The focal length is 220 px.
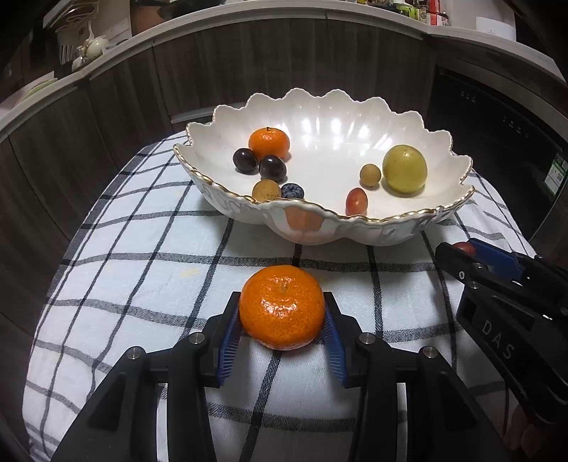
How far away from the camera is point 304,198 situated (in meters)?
0.195

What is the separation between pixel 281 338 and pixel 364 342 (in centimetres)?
3.6

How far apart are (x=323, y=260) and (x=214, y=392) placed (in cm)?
11.7

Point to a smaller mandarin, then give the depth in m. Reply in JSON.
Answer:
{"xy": [268, 143], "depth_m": 0.217}

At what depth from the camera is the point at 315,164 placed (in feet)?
0.769

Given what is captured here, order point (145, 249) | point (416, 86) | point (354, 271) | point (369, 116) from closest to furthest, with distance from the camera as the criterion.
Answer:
point (354, 271)
point (145, 249)
point (369, 116)
point (416, 86)

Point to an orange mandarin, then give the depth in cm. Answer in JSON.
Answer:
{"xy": [282, 307], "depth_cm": 9.2}

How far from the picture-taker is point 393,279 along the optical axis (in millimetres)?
143

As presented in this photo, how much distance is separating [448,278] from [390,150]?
12.9 centimetres

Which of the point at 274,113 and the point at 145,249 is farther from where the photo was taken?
the point at 274,113

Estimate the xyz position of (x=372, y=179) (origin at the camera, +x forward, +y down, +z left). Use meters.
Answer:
(0.193, -0.061, -0.089)

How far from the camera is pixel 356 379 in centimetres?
5.9

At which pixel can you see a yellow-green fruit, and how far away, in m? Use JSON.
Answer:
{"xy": [405, 168], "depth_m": 0.168}

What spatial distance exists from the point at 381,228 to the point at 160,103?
879 millimetres

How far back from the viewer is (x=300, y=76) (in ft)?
1.876

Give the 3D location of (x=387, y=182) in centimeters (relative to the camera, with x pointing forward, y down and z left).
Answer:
(19.3, -5.9, -10.6)

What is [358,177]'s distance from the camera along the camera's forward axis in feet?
0.707

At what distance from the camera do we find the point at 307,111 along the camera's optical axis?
0.898 feet

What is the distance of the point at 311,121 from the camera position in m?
0.276

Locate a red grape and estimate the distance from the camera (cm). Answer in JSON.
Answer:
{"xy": [356, 201], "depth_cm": 16.8}

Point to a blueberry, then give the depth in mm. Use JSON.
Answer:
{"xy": [292, 191], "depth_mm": 181}

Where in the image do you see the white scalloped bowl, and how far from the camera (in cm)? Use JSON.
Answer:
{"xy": [402, 227], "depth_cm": 9.9}

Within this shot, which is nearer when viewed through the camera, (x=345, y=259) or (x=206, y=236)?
(x=345, y=259)
